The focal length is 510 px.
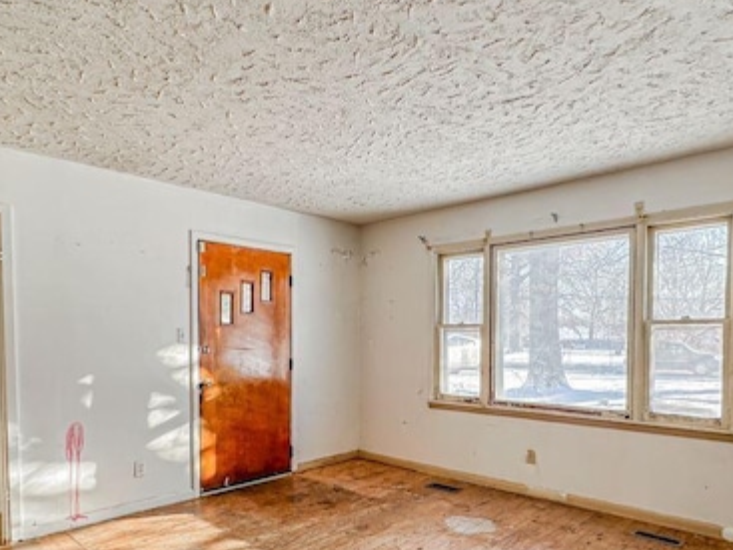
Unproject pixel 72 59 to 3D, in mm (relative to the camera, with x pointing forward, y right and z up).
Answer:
(2387, -1266, 896)

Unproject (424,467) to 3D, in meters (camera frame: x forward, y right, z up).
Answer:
(4.86, 0.58, -1.94)

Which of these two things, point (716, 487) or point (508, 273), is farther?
point (508, 273)

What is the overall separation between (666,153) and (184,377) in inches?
154

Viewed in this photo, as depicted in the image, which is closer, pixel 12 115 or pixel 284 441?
pixel 12 115

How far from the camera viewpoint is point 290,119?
119 inches

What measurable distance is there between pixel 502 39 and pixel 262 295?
3.14 meters

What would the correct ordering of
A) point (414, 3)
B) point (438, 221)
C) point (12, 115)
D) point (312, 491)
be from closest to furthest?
point (414, 3), point (12, 115), point (312, 491), point (438, 221)

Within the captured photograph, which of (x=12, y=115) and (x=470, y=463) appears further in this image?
(x=470, y=463)

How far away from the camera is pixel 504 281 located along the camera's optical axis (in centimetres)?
460

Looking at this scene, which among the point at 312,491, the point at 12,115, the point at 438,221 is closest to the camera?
the point at 12,115

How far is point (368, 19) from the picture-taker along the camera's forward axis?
6.93 feet

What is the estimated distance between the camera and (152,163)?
3.76 m

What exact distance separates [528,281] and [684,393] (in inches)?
58.0

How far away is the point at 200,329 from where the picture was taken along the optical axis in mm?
4273

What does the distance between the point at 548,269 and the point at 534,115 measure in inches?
66.6

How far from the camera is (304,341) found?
16.7 ft

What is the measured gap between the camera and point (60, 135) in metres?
3.26

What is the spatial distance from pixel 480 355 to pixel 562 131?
6.99ft

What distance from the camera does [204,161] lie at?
3.71 metres

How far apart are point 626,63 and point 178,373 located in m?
3.61

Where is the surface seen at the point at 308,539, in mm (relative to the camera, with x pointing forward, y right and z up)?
(3173, -387, -1773)

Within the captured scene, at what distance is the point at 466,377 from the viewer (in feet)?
15.6
